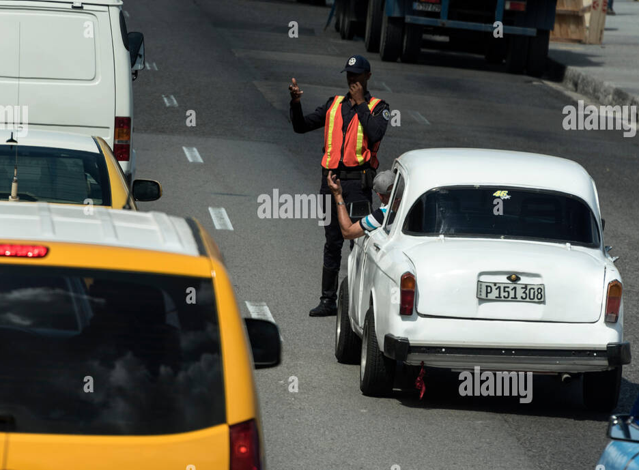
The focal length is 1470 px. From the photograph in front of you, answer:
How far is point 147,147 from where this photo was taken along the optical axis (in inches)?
763

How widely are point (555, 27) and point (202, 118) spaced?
1559cm

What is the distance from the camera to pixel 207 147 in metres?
19.8

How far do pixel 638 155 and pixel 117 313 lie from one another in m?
18.5

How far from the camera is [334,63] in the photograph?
28.6 meters

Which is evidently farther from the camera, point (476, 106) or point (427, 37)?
point (427, 37)

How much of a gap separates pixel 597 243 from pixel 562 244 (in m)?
0.26

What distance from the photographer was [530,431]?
8785 millimetres

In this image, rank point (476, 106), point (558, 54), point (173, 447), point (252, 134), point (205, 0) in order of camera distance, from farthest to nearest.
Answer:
point (205, 0)
point (558, 54)
point (476, 106)
point (252, 134)
point (173, 447)

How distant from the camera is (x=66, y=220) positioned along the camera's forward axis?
4.70 m

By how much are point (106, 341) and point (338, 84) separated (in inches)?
839

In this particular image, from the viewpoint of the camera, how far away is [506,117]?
23889 millimetres

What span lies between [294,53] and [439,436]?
2207cm

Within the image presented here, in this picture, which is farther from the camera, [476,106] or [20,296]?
[476,106]

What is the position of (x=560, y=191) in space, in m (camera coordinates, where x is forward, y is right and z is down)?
(9.49, 1.55, -0.28)

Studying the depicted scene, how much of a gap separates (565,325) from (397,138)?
12249 mm

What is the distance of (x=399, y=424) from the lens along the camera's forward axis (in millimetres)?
8803

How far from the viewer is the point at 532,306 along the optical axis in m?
8.87

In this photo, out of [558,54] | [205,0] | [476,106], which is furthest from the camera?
[205,0]

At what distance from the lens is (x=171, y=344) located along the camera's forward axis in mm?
4278

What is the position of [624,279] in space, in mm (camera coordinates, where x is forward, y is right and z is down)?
(13651, 2810, 409)

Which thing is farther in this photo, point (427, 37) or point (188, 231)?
point (427, 37)

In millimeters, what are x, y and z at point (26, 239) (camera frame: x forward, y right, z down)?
(4349, -867, 14)
